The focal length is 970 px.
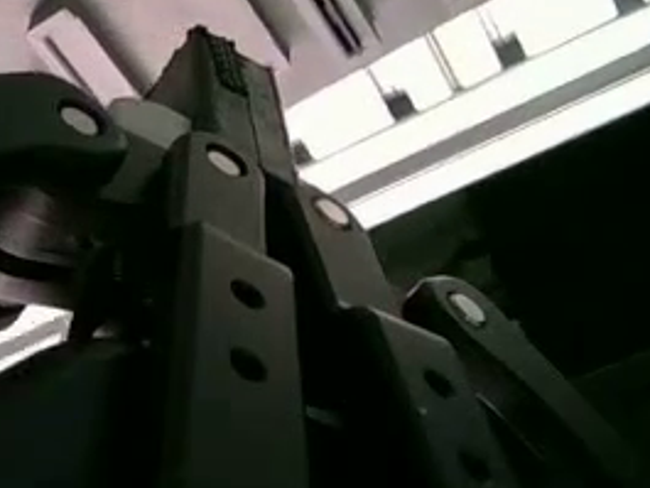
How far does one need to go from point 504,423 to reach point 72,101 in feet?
0.201

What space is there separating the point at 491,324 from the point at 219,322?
4.8 cm

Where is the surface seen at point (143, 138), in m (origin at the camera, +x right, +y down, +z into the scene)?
(-0.024, -0.014, 0.125)

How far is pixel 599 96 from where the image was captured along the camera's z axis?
34.8 centimetres

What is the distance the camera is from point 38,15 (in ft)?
0.977

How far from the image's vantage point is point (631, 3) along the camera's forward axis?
33.0cm

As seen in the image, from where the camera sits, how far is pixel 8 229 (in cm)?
10.5

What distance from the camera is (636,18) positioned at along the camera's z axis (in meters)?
0.332

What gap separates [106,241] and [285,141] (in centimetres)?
4.0

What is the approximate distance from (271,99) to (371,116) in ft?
0.640

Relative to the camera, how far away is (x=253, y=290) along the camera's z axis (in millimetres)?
97

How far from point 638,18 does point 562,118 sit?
0.041 metres

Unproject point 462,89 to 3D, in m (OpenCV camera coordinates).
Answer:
(0.046, -0.054, 0.344)

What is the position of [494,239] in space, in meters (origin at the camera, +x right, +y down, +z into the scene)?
(0.219, -0.010, 1.357)

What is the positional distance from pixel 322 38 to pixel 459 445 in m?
0.216

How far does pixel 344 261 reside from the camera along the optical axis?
0.390 ft

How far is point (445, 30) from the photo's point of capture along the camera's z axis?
327 mm

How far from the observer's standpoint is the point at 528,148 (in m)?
0.358
